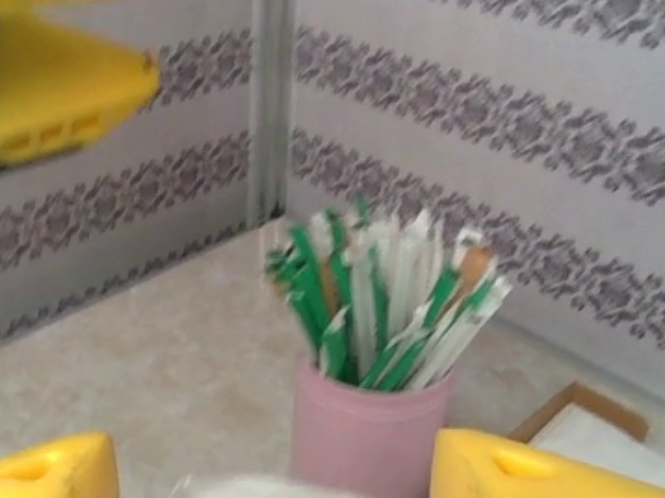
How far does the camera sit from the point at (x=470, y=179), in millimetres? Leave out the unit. 789
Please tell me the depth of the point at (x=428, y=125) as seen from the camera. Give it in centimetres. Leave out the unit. 80.0
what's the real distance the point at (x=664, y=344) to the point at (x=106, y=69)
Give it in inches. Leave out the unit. 24.5
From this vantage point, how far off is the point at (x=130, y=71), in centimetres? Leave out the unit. 24.7
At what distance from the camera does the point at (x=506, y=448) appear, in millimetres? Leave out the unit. 88
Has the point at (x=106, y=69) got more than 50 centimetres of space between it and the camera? No
